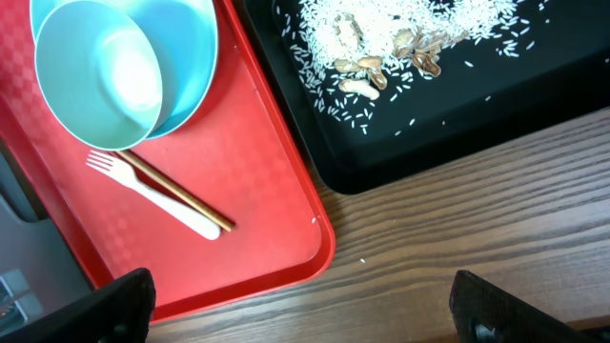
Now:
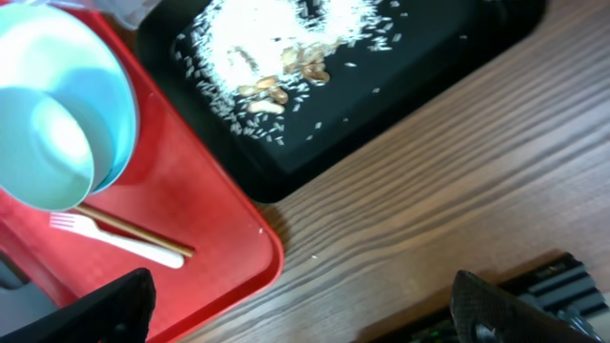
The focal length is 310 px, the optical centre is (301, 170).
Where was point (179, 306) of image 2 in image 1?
[200, 279]
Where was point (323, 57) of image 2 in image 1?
[440, 49]
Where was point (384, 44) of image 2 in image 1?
[512, 49]
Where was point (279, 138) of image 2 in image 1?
[364, 126]
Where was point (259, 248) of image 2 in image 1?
[307, 238]
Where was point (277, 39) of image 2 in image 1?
[396, 17]
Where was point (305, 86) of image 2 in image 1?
[409, 76]
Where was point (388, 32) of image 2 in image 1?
[520, 37]
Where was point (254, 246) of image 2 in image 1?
[301, 234]
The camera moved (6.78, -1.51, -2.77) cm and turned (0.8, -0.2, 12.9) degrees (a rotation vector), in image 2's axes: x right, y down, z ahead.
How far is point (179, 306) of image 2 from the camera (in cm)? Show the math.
Match in image 1: (200, 279)
Lens distortion: small
With the camera's turn undone = (200, 279) rotated by (-0.8, 0.2, -12.9) degrees = (228, 304)
Disparity in x = 228 - 179 = 49 px
Pixels from centre = 228 - 301 = -73 px
Depth = (focal length × move right - pixels from centre × move ahead) / disparity = (310 × 6.78 - (-73) × (-2.77)) / 49 = (2101.8 - 202.21) / 49 = 1899.59 / 49 = 38.8 cm
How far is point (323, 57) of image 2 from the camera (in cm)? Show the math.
Match in image 1: (440, 49)
Lens distortion: small
With the camera's turn undone = (440, 49) rotated by (-0.8, 0.2, -12.9) degrees = (411, 26)
Disparity in x = 411 - 323 = 88 px
Pixels from centre = 411 - 301 = 110 px
Depth = (focal length × move right - pixels from centre × move ahead) / disparity = (310 × 6.78 - 110 × (-2.77)) / 88 = (2101.8 - (-304.7)) / 88 = 2406.5 / 88 = 27.3 cm
